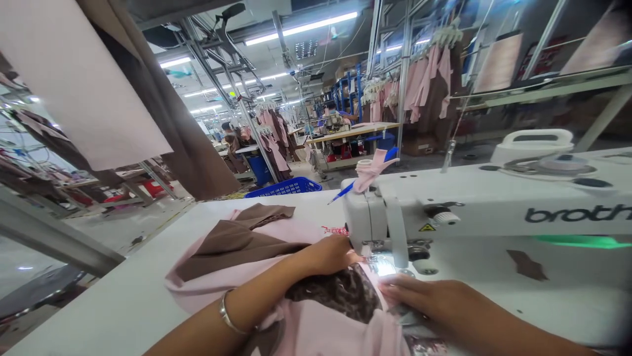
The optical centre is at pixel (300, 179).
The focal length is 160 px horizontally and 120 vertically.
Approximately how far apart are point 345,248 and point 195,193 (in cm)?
44.3

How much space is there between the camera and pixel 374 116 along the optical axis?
212.9cm

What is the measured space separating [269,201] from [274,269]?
0.35 meters

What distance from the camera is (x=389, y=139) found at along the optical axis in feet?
6.31

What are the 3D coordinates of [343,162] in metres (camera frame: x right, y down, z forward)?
(0.665, -0.340, 2.378)

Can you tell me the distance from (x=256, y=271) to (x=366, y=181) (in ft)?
0.82

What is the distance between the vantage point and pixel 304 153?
3.00 meters

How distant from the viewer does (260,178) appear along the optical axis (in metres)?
2.27

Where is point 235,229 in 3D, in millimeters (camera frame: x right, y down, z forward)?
(-137, 142, 327)

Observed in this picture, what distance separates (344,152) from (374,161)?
6.690 ft

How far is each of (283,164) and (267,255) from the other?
208.4cm

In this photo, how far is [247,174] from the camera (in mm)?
2655

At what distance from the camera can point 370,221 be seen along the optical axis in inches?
6.24

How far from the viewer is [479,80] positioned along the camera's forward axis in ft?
0.98

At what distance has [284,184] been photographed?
5.609 feet

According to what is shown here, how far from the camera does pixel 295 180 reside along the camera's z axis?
5.687ft

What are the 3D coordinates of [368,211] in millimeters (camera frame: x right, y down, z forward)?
(69, 43, 154)
